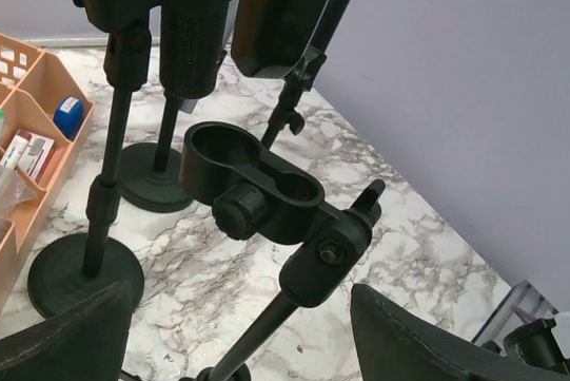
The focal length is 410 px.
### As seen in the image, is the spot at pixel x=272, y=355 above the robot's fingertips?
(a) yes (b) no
b

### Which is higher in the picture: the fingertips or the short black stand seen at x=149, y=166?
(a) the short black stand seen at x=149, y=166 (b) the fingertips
a

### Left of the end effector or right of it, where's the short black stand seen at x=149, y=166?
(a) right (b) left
b

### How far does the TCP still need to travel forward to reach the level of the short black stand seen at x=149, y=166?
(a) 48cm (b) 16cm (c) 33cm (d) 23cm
c

